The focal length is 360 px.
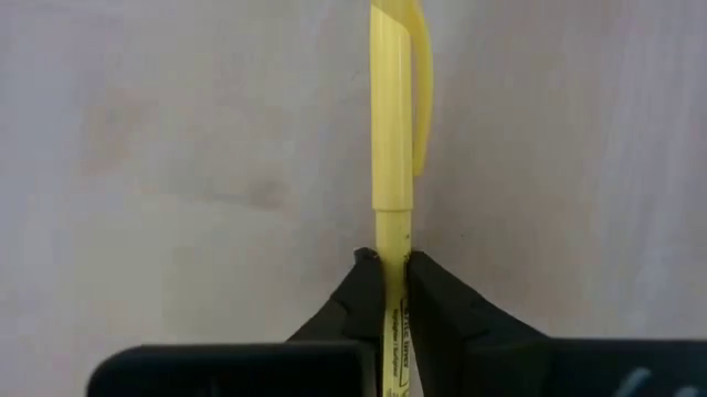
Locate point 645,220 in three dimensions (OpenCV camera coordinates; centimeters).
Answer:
(9.1, 0.6, 11.1)

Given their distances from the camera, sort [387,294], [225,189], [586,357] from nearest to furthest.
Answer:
1. [586,357]
2. [387,294]
3. [225,189]

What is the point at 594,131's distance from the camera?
111 mm

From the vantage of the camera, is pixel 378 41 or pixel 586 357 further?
pixel 378 41

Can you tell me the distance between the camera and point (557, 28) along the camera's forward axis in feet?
0.363

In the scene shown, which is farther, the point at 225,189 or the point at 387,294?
the point at 225,189

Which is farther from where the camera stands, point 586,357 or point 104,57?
point 104,57

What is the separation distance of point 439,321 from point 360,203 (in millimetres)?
57

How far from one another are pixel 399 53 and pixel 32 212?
0.143m

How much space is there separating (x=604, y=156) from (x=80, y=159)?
179 mm

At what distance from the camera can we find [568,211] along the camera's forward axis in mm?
113

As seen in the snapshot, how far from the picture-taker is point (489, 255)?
11.6 centimetres

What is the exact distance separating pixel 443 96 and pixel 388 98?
2.2 centimetres

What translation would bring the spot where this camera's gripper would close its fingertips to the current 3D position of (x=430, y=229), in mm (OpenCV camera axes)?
(14, -10, 8)

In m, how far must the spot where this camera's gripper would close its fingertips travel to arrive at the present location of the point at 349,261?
0.017

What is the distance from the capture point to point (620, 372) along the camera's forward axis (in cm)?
3.6

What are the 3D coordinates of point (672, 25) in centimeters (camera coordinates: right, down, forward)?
(9.6, -5.4, 10.8)

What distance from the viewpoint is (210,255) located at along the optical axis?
12.5 cm

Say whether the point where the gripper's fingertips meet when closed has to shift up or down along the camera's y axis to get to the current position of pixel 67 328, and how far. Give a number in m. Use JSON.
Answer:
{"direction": "down", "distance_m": 0.028}

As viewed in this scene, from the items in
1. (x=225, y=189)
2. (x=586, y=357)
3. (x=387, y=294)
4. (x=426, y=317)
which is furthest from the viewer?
(x=225, y=189)

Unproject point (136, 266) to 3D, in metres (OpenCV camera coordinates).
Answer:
(-0.079, 0.023, 0.128)

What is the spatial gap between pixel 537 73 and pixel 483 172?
0.035m

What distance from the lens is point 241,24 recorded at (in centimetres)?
12.0

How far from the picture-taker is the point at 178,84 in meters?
0.123

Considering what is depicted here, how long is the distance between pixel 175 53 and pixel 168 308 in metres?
0.090

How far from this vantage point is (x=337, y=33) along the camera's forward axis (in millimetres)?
117

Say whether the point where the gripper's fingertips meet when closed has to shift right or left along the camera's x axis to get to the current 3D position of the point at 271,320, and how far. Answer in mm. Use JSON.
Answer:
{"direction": "left", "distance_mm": 40}
